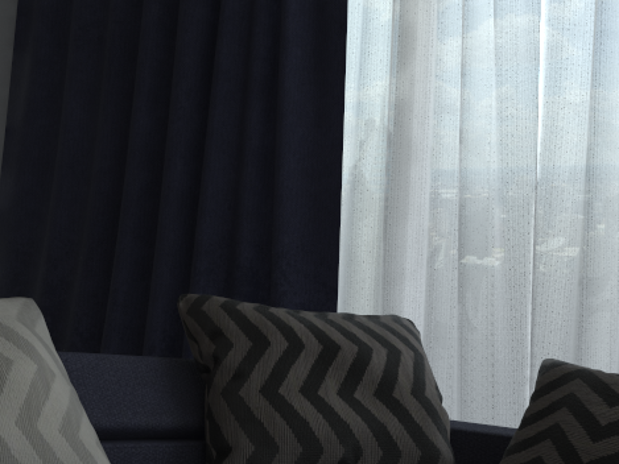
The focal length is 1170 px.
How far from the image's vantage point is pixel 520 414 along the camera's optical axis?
127 inches

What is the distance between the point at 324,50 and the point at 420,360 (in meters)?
1.38

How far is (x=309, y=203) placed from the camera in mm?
3640

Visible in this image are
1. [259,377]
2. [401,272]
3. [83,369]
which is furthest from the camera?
[401,272]

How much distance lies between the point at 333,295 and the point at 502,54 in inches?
34.0

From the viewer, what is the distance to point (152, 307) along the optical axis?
388 cm

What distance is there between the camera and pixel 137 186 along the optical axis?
4019mm

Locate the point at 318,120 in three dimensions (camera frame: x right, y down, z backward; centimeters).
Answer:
(3, -35, -366)

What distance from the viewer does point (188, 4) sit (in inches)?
156

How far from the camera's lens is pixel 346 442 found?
7.75ft

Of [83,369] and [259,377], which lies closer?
[83,369]

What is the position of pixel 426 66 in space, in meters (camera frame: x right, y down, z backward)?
(0.35, -0.50, -3.56)

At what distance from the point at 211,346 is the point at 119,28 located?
80.6 inches

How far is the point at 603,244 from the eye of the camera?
3138mm

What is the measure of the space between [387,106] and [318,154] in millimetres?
259

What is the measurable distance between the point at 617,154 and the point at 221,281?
1.31m

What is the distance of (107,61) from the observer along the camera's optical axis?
418 centimetres

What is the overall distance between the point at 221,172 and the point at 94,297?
0.71 m

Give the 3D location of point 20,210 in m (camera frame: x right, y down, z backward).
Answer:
(-1.11, -0.08, -4.39)

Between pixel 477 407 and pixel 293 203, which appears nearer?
pixel 477 407

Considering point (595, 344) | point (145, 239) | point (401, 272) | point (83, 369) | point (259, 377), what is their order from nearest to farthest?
point (83, 369), point (259, 377), point (595, 344), point (401, 272), point (145, 239)

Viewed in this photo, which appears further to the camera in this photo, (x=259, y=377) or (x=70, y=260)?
(x=70, y=260)

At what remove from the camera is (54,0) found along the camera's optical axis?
4.43 m
